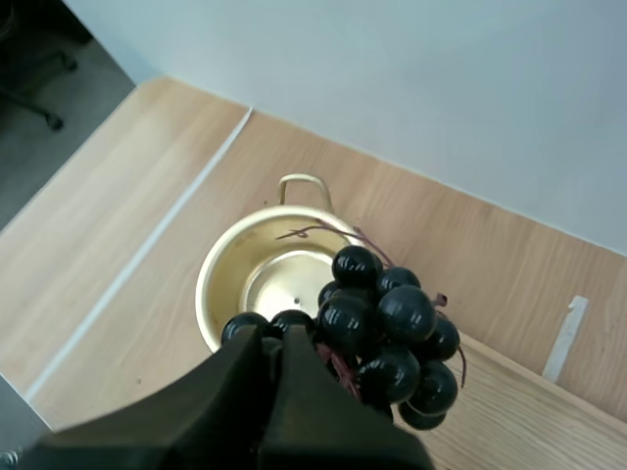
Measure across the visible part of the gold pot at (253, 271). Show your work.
Actual size ≈ 16.2 cm
Edge pixels: (203, 337), (333, 214)
Size in pixels = √((333 - 203)² + (337 - 214)²) = 179 px
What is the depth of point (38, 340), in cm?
45.0
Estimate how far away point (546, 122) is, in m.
0.285
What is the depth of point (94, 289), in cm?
46.5
